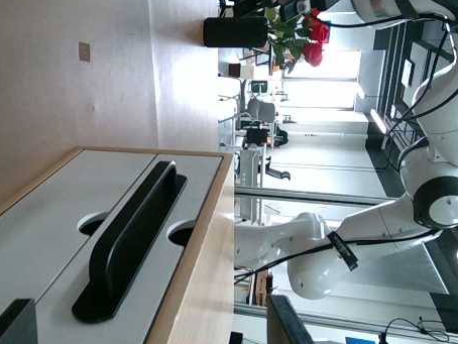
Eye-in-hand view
How far is the handle at (111, 277) from my fingertips in centimeters? Answer: 9.1 cm
